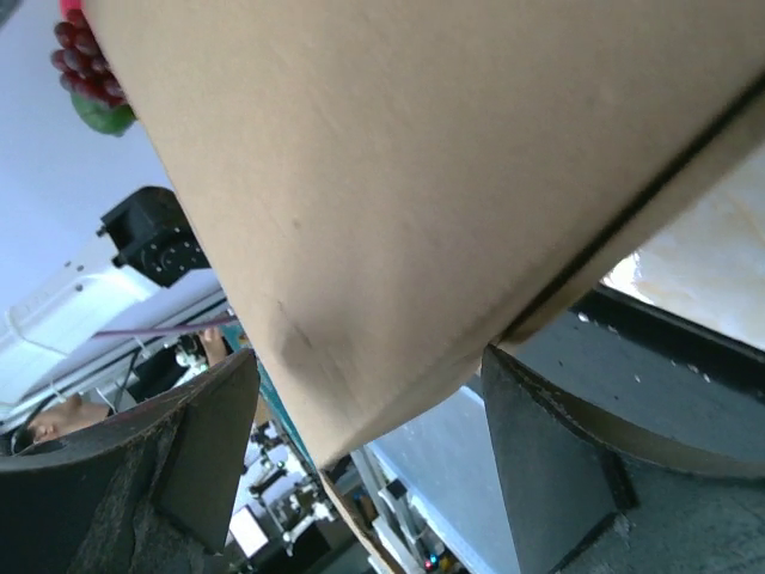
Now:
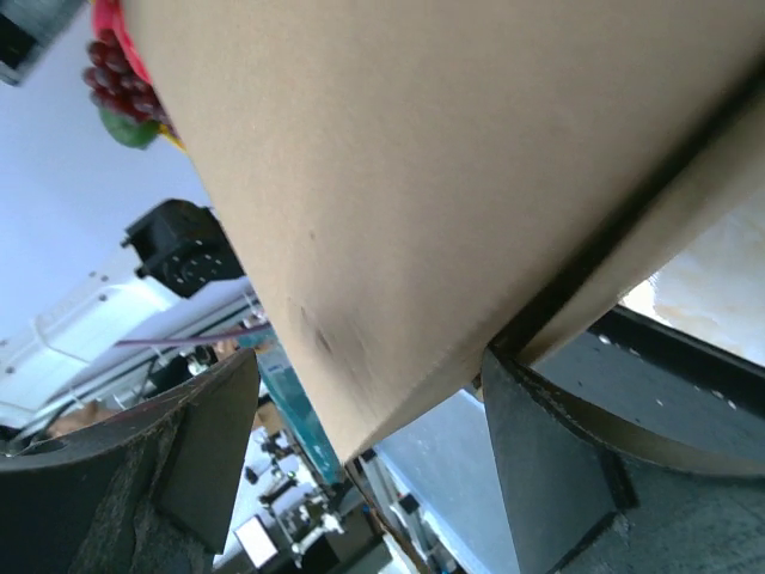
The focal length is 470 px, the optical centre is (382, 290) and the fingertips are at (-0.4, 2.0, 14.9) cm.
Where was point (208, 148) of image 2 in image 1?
[176, 137]
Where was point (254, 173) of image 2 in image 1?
[229, 161]
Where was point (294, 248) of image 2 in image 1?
[274, 238]
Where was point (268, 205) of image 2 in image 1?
[245, 194]
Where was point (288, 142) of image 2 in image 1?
[272, 126]
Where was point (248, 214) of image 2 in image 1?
[220, 205]
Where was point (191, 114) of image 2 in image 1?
[157, 100]
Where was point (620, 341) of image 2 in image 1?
[599, 318]
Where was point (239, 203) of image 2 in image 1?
[211, 194]
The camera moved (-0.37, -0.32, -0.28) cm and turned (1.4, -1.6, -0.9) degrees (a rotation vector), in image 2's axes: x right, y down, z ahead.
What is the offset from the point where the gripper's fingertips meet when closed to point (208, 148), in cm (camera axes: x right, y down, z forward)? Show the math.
In image 1: (176, 137)
Lens distortion: small
Without the rotation = (176, 137) rotated by (-1.4, 1.6, 0.9) degrees = (195, 148)
Shift in x = 195 - 208 = -13 px
Pixels from centre = 195 - 382 = -187 px
Depth = (focal length × move right - pixels from centre × move ahead) / shift = (470 × (-0.37) - (-187) × (-0.28)) / (-13) = (-173.9 - 52.36) / (-13) = -226.26 / (-13) = 17.4 cm
Right of the camera = (x - centre x) × depth / focal length = (208 - 382) × 17.4 / 470 = -6.4 cm
Down from the camera = (y - centre y) × depth / focal length = (148 - 290) × 17.4 / 470 = -5.3 cm
From the fingertips = (right, down, depth) - fingertips = (-6.4, -5.3, 17.4) - (-0.4, 2.0, 14.9) = (-6.0, -7.3, 2.5) cm
Is that point where the fingertips would close? no
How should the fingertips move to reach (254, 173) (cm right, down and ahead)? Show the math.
In image 1: (229, 161)
Lens distortion: small
Without the rotation = (229, 161) rotated by (-1.4, 1.6, 0.9) degrees = (246, 172)
Shift in x = 246 - 254 = -8 px, too small to triangulate
Depth ≈ 15.5 cm
Right of the camera = (x - centre x) × depth / focal length = (254 - 382) × 15.5 / 470 = -4.2 cm
Down from the camera = (y - centre y) × depth / focal length = (173 - 290) × 15.5 / 470 = -3.9 cm
From the fingertips = (right, down, depth) - fingertips = (-4.2, -3.9, 15.5) - (-0.4, 2.0, 14.9) = (-3.8, -5.9, 0.6) cm
Is that point where the fingertips would close? no
